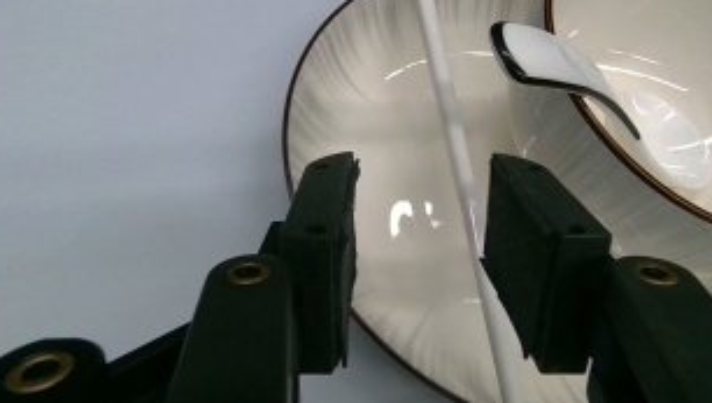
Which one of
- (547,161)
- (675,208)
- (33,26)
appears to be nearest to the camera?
(675,208)

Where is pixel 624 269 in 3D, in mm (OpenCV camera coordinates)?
(40, 10, 73)

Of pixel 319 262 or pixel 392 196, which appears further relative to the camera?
pixel 392 196

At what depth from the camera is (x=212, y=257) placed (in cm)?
16.9

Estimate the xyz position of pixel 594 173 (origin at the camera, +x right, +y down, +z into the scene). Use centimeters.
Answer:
(6.2, -0.7, 12.7)

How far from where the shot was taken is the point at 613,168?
12.0 cm

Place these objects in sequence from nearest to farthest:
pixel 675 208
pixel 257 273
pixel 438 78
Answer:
pixel 257 273, pixel 675 208, pixel 438 78

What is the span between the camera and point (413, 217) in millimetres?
179

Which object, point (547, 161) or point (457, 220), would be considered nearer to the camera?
point (547, 161)

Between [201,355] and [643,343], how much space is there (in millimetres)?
54

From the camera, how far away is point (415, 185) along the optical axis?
186 millimetres

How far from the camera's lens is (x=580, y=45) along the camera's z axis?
18.5cm

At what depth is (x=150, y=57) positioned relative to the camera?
19.9 cm

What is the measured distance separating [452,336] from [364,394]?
0.033 m

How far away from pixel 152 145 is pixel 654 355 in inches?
6.66

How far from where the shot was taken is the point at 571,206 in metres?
0.085

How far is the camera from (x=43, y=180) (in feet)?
0.564

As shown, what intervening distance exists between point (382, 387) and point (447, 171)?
3.19 inches

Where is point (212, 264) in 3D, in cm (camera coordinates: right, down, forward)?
(-4.6, 2.0, 16.8)

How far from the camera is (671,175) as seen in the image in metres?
0.185

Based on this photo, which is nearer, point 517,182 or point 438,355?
point 517,182

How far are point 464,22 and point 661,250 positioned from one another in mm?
128

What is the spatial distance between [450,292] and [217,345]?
0.120 metres
